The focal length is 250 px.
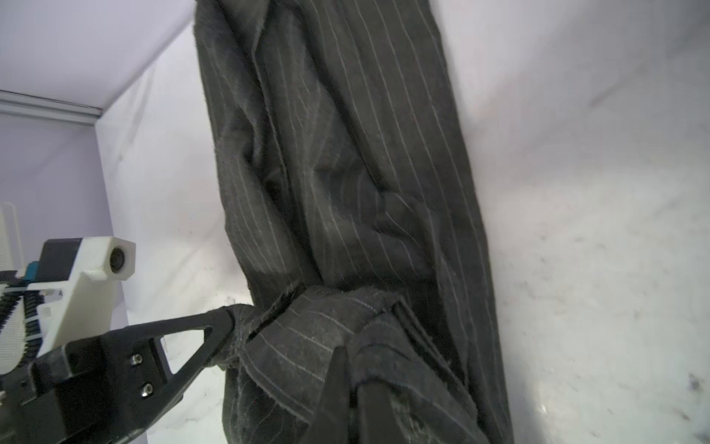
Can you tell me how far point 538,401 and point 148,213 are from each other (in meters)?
0.520

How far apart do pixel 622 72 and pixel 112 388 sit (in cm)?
32.3

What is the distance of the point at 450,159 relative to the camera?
148mm

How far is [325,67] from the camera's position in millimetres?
181

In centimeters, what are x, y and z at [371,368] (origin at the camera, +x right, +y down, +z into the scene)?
(0.6, 4.6, 8.0)

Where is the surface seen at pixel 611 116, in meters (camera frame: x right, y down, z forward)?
(0.118, -0.042, 0.113)

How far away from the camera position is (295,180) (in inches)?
8.25

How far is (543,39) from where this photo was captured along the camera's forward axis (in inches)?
4.82

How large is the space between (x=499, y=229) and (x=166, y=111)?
409mm

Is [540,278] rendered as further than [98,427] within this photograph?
No

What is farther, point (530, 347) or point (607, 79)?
point (530, 347)

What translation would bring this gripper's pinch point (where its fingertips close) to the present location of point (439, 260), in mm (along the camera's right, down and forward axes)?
(53, -26, 53)

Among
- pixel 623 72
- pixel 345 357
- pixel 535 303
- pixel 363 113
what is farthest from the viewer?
pixel 363 113

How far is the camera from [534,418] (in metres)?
0.142

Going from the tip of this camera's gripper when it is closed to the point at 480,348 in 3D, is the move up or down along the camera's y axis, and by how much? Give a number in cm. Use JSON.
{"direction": "down", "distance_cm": 2.3}

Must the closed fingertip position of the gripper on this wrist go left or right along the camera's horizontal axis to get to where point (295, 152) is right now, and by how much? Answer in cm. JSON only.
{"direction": "left", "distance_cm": 4.5}

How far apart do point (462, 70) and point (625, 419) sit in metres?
0.186

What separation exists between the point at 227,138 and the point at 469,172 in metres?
0.202

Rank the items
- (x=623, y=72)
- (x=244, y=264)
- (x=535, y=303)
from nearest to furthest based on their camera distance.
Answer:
(x=623, y=72), (x=535, y=303), (x=244, y=264)

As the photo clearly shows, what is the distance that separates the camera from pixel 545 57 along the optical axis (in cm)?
12.3

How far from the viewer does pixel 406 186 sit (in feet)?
0.522

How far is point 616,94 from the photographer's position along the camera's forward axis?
0.111m

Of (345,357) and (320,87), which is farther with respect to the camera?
(320,87)

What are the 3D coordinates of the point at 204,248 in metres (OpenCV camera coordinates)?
(-0.188, 0.039, 0.317)

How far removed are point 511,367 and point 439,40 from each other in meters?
0.184

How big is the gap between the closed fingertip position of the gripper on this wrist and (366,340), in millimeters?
10

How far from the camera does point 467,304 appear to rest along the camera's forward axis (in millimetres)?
148
